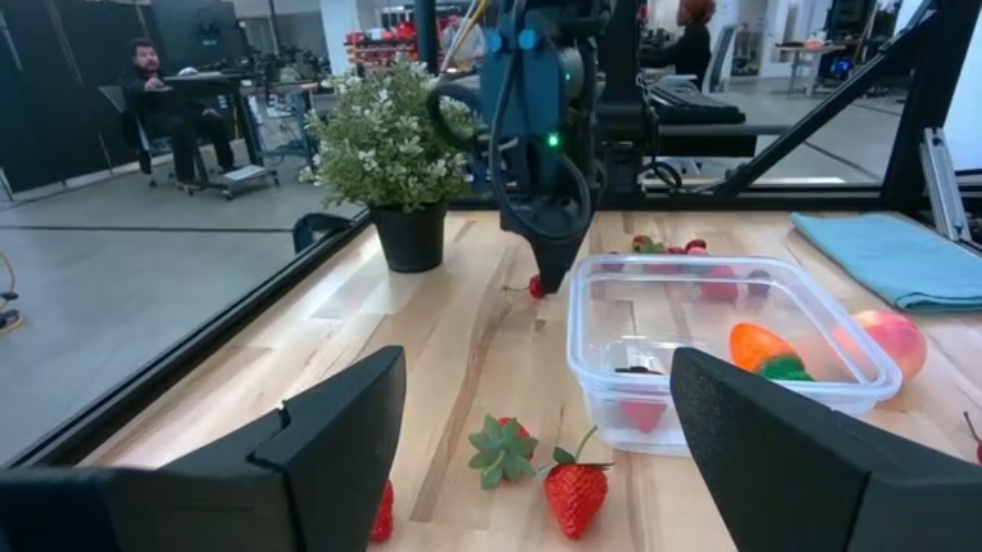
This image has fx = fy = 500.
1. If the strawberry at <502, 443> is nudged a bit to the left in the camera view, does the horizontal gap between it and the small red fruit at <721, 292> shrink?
No
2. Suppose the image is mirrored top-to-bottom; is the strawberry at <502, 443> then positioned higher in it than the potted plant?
Yes
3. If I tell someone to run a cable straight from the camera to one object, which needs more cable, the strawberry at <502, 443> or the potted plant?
The potted plant
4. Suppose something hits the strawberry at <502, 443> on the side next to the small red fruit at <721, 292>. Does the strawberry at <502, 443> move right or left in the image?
Left
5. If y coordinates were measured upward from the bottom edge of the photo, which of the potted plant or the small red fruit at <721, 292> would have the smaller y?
The small red fruit
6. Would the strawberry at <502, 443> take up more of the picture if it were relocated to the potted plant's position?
No
